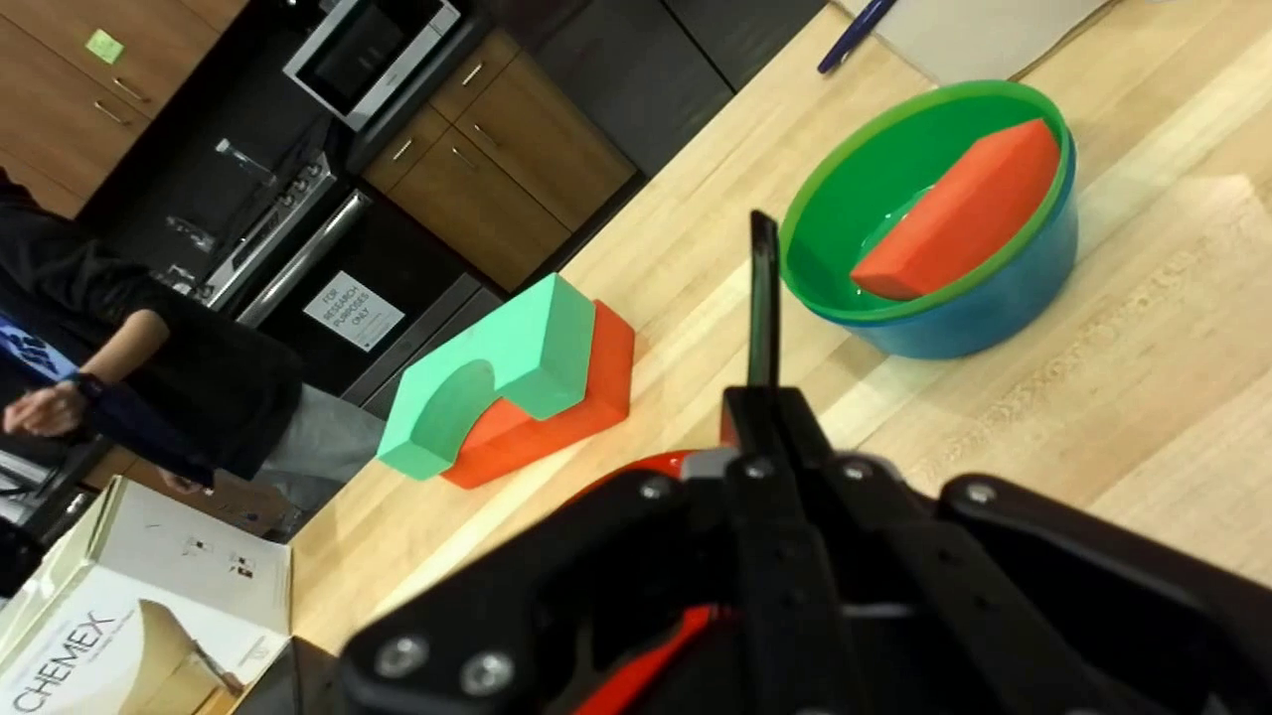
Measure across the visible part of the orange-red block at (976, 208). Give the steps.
True size ~ 8.2 cm
Endpoints: (890, 297), (1050, 132)
Apparent size = sqrt((1050 - 890)**2 + (297 - 132)**2) = 230 px
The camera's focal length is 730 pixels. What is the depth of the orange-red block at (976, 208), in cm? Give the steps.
Distance = focal length * true size / apparent size = 730 * 8.2 / 230 = 26.0 cm
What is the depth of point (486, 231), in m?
2.711
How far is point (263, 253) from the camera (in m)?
2.486
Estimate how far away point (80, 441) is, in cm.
294.5
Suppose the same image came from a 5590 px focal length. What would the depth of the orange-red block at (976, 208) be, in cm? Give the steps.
Distance = focal length * true size / apparent size = 5590 * 8.2 / 230 = 199.3 cm
